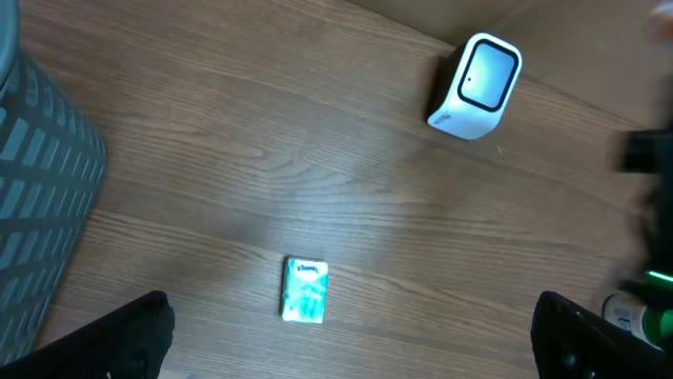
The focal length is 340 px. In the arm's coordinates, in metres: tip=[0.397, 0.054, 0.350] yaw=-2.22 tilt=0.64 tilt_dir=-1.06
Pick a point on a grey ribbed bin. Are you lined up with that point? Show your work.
Grey ribbed bin: at (53, 153)
Going straight down, the gripper lands at: (258, 249)
Offset right in the image ≈ -0.160 m
Offset up in the image ≈ 0.078 m
Image right, in the arm's axes = (cos(yaw), sin(yaw)) = (cos(-2.22), sin(-2.22)) = (-0.605, -0.797)
Image up, in the arm's axes = (-sin(yaw), cos(yaw)) = (0.797, -0.605)
Move = offset right × image right + offset up × image up = -0.160 × (-0.605, -0.797) + 0.078 × (0.797, -0.605) = (0.159, 0.080) m
Target = tip + move = (0.397, 0.054) + (0.159, 0.080) = (0.556, 0.134) m
Length of the move = √(0.159² + 0.080²) = 0.178 m
Lined up (within 0.02 m)? 0.178 ≥ 0.02, so no
